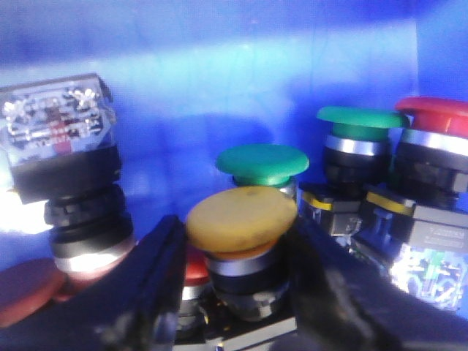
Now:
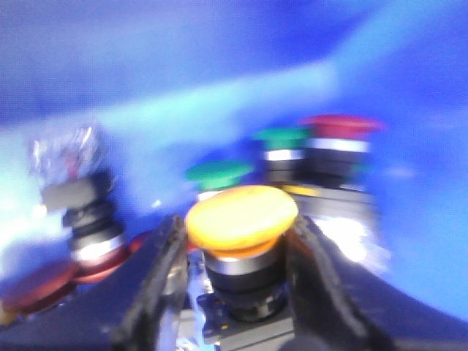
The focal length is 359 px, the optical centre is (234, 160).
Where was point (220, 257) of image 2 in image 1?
moved
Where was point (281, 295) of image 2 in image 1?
moved
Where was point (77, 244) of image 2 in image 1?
[64, 250]
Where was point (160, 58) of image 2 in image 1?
out of view
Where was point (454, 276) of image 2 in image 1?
out of view
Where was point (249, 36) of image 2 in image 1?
out of view
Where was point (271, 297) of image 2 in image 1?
moved
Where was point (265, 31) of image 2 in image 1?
out of view
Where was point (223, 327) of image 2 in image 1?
moved
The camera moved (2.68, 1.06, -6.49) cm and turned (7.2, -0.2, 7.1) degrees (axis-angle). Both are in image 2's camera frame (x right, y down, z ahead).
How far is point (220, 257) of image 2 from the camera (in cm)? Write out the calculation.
Same point in image 1: it moved, so can't triangulate
Depth by eye ≈ 11.2 cm
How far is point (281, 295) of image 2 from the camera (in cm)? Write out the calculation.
Same point in image 1: it moved, so can't triangulate
Depth by eye ≈ 12.0 cm
